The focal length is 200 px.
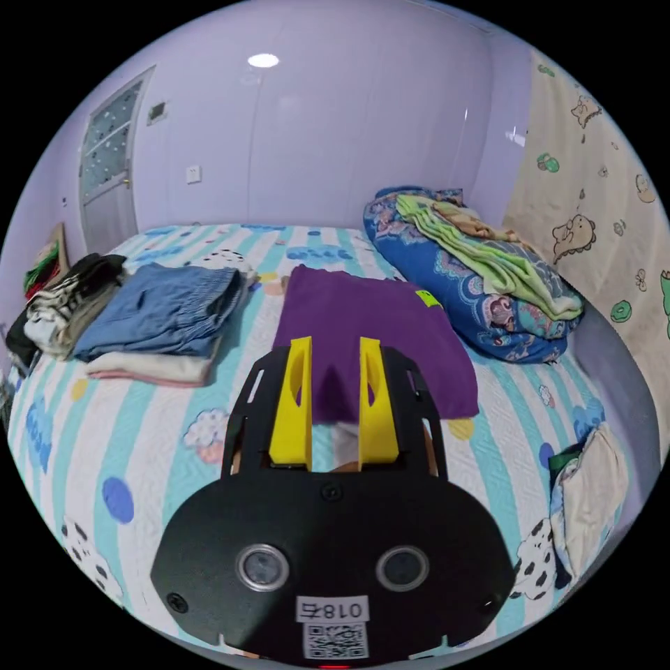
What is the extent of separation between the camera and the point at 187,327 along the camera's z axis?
0.888ft

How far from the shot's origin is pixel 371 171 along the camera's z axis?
2.647 ft

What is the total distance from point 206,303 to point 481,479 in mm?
543

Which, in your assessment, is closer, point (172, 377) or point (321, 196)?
point (172, 377)

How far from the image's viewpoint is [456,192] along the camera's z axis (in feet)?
2.709

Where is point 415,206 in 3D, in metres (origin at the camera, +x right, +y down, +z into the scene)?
(0.348, -0.601, 0.709)

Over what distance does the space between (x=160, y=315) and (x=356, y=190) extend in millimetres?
1087

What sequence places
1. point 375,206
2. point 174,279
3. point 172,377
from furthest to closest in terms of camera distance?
point 375,206
point 174,279
point 172,377

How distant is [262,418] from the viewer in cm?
7.1

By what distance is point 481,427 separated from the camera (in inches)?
11.18

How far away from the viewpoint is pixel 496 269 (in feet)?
1.123

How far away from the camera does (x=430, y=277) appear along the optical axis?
1.674ft

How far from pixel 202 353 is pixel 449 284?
0.556 metres

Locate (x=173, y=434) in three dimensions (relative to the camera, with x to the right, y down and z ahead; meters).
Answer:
(-0.234, 0.131, 0.206)

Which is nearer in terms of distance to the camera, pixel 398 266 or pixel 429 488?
pixel 429 488

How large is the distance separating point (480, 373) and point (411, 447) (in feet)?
1.453

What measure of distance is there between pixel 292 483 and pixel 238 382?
28.2 centimetres

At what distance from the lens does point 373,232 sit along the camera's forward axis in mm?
856

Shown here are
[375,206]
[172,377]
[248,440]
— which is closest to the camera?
[248,440]

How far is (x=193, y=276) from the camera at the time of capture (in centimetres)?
36.2

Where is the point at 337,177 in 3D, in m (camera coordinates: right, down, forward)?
(0.003, -0.883, 0.841)

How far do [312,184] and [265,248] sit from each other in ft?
1.722
